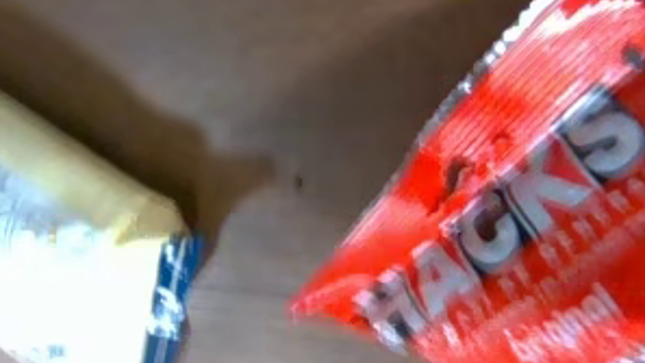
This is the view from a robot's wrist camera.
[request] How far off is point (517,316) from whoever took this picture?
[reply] ~17.6 centimeters
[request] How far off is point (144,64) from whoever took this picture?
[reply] ~23.3 centimeters
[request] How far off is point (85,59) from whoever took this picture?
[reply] ~24.2 centimeters
